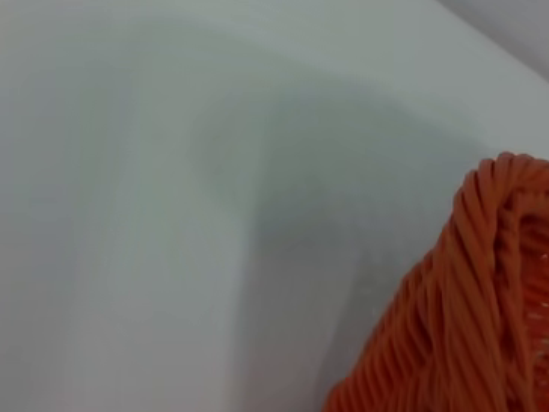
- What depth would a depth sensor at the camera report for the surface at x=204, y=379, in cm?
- approx. 25.3 cm
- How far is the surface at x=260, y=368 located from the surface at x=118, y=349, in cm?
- approx. 4.6 cm
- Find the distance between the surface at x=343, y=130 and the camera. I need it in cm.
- approx. 33.5 cm
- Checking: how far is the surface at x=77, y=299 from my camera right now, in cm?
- approx. 23.8 cm
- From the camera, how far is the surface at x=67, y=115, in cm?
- approx. 25.9 cm
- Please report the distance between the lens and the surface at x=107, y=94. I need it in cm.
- approx. 27.1 cm
